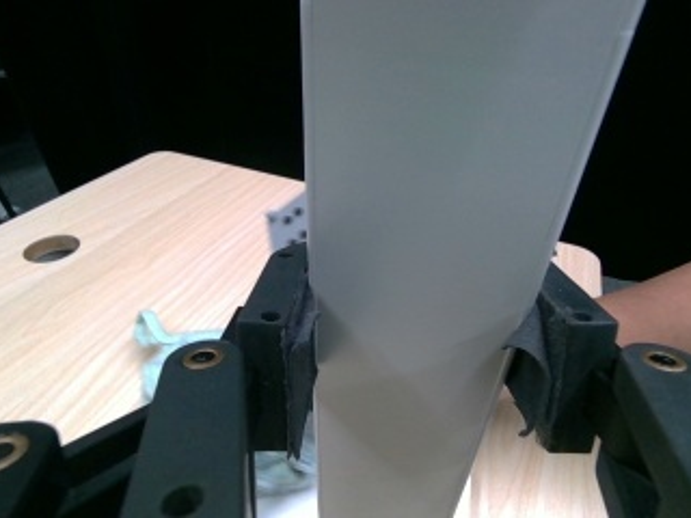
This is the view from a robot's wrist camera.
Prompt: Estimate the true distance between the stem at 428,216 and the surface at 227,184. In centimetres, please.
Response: Around 56.8 centimetres, point to point.

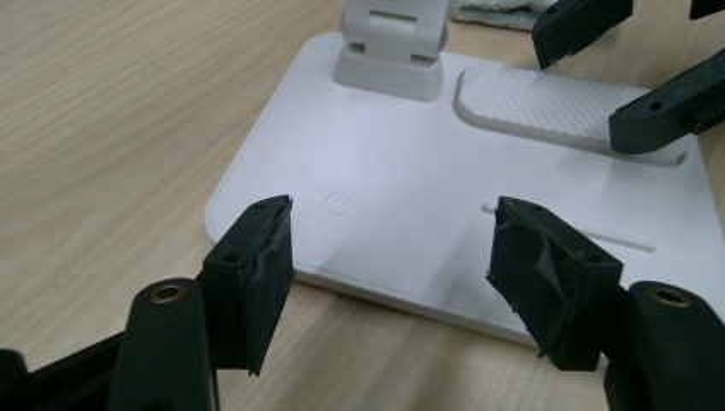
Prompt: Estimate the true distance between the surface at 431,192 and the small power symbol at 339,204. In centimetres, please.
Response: Around 3.4 centimetres, point to point.

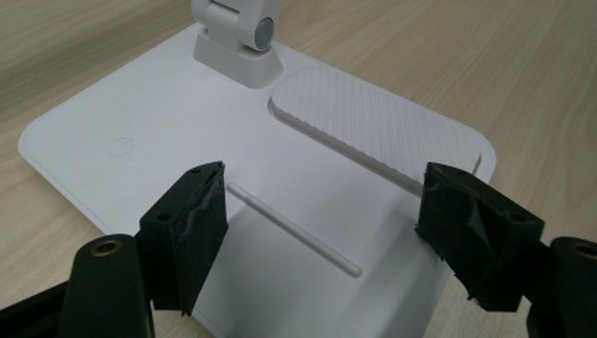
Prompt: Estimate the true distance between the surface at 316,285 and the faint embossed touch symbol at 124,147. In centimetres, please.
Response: Around 9.8 centimetres, point to point.

